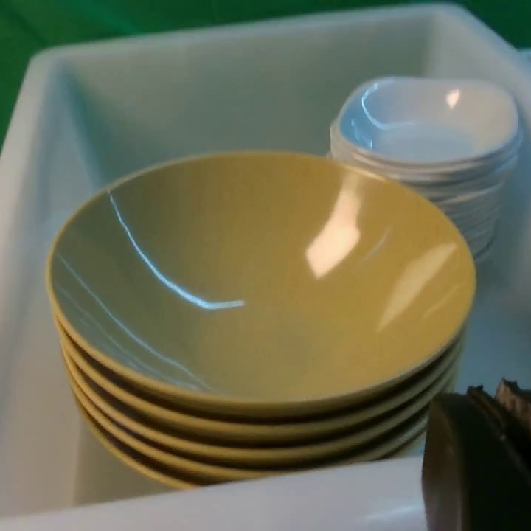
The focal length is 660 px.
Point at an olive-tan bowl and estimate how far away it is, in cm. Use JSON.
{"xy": [259, 280], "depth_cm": 44.5}
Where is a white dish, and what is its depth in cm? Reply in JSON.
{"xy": [427, 122], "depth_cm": 52.3}
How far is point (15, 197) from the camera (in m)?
0.427
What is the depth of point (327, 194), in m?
0.433
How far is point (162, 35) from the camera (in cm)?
64.1
